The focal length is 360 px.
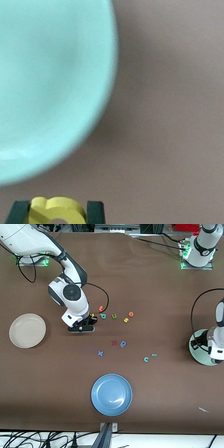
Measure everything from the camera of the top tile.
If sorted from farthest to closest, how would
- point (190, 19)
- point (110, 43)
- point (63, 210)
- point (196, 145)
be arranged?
point (196, 145) → point (190, 19) → point (110, 43) → point (63, 210)

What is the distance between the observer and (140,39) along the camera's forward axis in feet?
0.775

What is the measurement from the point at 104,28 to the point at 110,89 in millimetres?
53

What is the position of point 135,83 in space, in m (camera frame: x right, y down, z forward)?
(0.016, -0.020, 0.248)

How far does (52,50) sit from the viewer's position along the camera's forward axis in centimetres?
23.2

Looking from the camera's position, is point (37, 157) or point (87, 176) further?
point (87, 176)

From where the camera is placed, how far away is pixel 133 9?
22.9 cm

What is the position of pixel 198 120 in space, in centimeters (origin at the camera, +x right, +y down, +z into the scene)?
(6.0, 0.6, 26.0)

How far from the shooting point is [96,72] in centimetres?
22.3

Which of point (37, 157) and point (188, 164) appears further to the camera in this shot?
point (188, 164)

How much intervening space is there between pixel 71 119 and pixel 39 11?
7.2 centimetres

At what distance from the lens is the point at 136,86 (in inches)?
9.80

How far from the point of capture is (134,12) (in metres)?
0.229

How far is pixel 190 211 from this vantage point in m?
0.291

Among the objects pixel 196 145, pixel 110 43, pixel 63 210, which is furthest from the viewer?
pixel 196 145

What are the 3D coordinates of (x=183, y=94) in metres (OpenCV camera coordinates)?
(0.048, -0.012, 0.252)

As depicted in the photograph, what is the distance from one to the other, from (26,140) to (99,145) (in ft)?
0.173

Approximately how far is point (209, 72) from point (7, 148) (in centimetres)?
14.8

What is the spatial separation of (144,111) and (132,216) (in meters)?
0.089

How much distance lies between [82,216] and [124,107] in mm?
110

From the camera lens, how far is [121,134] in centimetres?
26.3

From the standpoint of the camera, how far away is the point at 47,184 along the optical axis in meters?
0.279

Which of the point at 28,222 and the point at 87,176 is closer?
the point at 28,222
